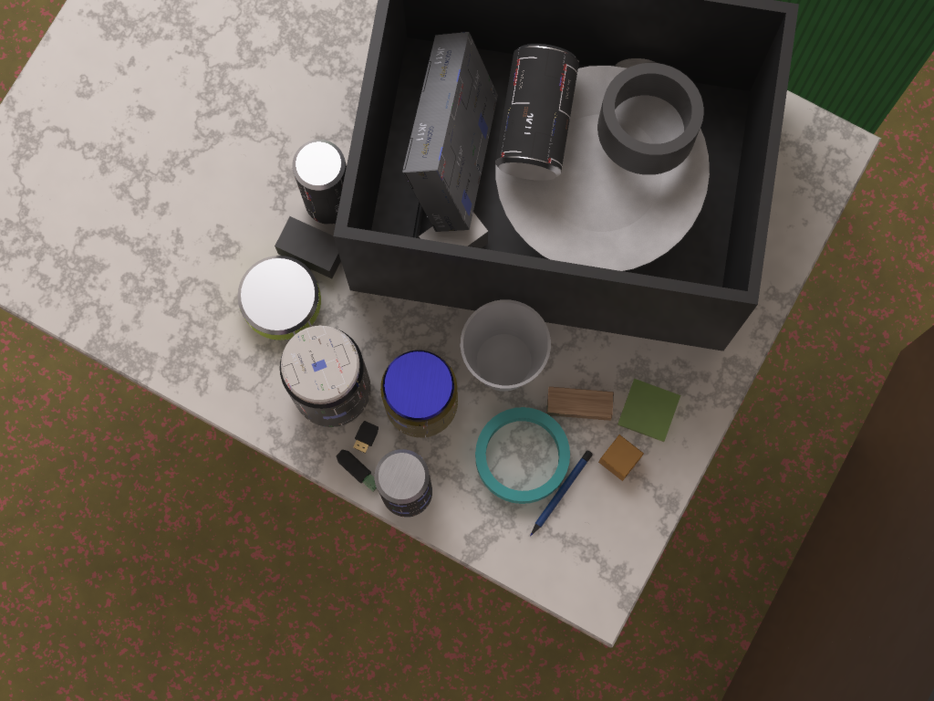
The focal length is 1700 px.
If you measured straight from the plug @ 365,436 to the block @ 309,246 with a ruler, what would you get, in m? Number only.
0.21
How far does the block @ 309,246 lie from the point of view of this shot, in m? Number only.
1.78
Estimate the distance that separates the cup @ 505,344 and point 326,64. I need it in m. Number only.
0.37
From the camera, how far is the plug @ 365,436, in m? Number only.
1.76
